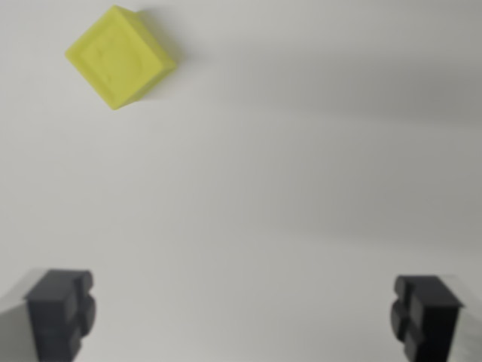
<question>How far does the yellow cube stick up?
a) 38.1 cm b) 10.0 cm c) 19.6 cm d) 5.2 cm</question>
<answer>d) 5.2 cm</answer>
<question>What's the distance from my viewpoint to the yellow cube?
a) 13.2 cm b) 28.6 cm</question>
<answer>b) 28.6 cm</answer>
